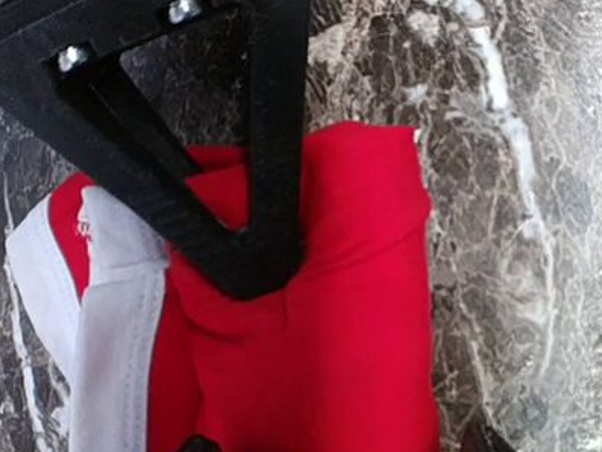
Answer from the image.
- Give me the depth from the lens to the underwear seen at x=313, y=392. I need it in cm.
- About 10.1 cm.
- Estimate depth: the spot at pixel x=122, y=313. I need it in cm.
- About 11.7 cm.
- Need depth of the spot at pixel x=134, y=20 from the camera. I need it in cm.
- About 7.5 cm.
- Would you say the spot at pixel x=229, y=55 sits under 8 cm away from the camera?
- No.
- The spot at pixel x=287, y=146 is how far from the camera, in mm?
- About 95 mm.
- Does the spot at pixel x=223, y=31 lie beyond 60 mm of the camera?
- Yes.
